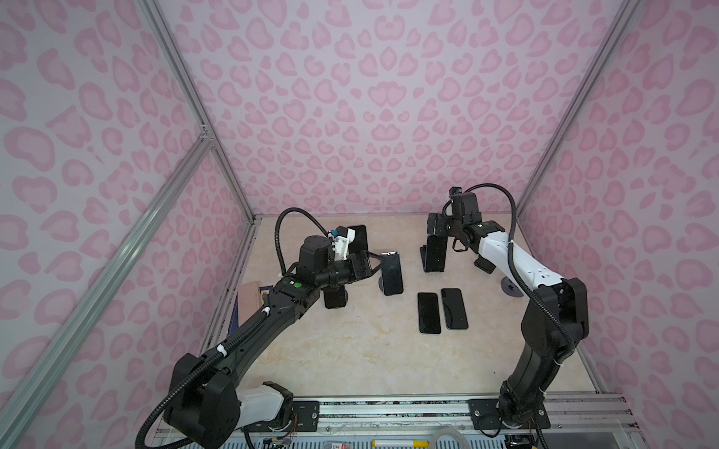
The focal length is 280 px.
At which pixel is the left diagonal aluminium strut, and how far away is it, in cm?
(208, 138), 91.3 cm
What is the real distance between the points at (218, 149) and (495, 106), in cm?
95.1
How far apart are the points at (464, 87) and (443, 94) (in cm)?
6.7
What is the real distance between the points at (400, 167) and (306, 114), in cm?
39.1
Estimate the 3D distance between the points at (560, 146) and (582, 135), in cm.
8.3
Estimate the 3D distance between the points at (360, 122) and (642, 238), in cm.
86.6
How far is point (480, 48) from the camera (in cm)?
80.0
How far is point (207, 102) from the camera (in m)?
0.886
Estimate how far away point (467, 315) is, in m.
0.926
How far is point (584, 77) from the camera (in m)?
0.841
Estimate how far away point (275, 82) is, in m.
0.853
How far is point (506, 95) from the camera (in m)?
0.895
